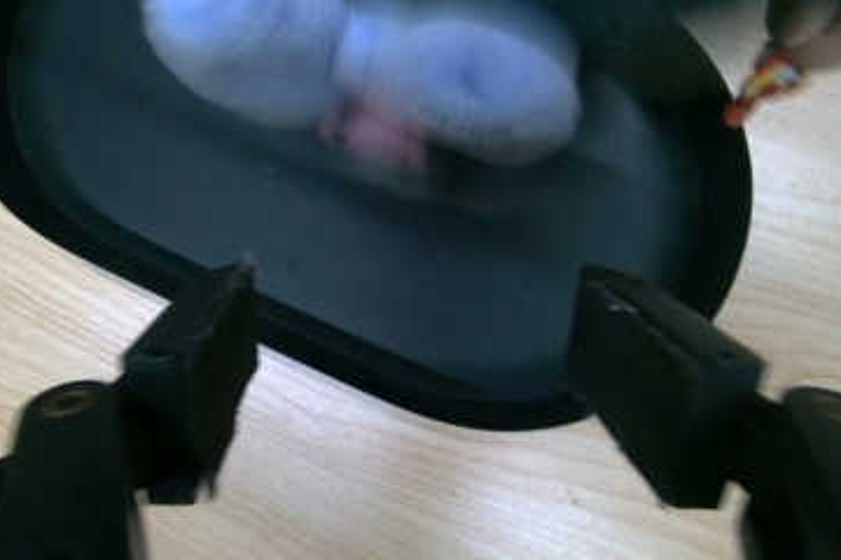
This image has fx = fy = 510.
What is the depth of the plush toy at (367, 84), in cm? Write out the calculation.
True size ≈ 16.0 cm
Opposite edges: (174, 73), (578, 96)
Apparent size = sqrt((578 - 174)^2 + (96 - 73)^2) = 405 px
Depth = focal length * true size / apparent size = 510 * 16.0 / 405 = 20.1 cm
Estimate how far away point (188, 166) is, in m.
0.210
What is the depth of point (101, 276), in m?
0.221
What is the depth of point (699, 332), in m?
0.072
